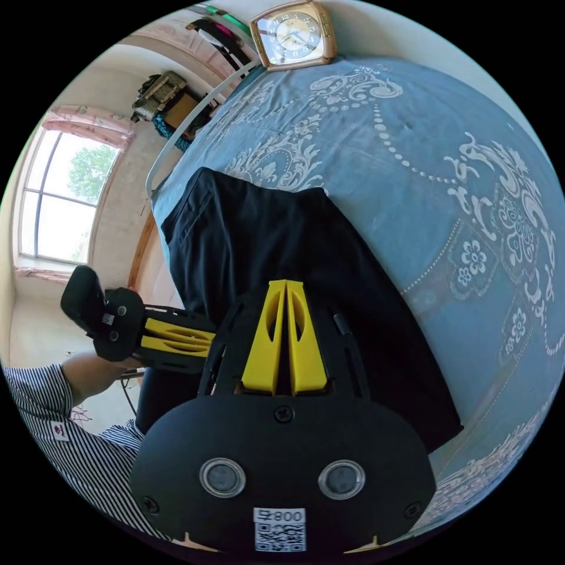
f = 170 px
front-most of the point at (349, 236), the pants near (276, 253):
The point at (349, 236).
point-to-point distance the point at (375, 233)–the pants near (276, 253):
13.4 cm.
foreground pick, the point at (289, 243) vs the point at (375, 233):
The point at (375, 233).
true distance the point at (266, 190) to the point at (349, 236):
16.1 cm.
